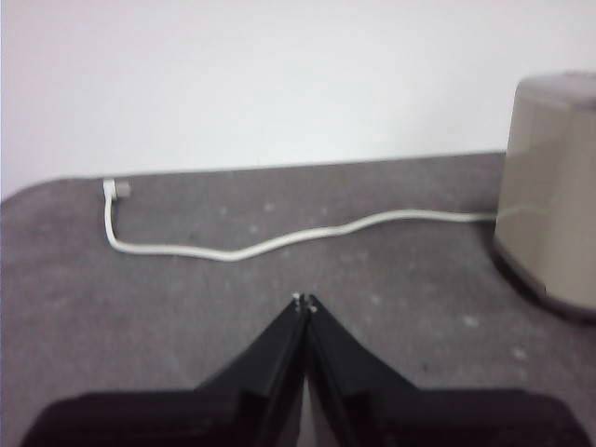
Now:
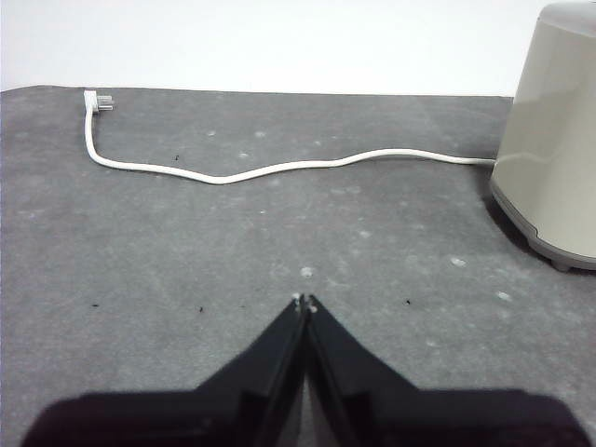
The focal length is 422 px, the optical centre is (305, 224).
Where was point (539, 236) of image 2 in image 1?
[547, 289]
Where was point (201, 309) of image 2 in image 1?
hidden
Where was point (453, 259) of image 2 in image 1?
[465, 319]
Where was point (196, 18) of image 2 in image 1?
[204, 107]
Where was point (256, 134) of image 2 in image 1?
[265, 208]
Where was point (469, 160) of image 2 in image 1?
[472, 217]
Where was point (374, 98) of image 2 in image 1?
[375, 163]
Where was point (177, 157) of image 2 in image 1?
[191, 236]
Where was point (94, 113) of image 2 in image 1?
[113, 201]
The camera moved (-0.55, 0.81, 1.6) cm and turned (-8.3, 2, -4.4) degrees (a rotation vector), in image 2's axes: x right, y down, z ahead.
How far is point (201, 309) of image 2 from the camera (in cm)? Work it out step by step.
Match in image 1: hidden, so can't triangulate
Estimated depth ≈ 29.2 cm
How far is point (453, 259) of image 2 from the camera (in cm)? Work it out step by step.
Match in image 1: (465, 319)
Lens distortion: small
With the camera's turn undone = (465, 319) rotated by (8.3, -2, 4.4) degrees = (440, 267)
Parallax in x = 440 - 453 = -13 px
Pixels from centre = 440 - 305 = 135 px
Depth = (focal length · move right - pixels from centre · move ahead) / parallax = (422 · (-0.55) - 135 · 1.6) / (-13) = (-232.1 - 216) / (-13) = -448.1 / (-13) = 34.5 cm
